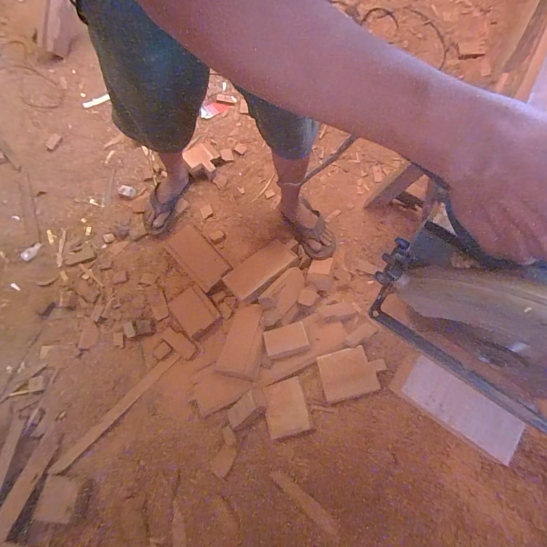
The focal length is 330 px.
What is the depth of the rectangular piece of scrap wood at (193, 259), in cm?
110.6
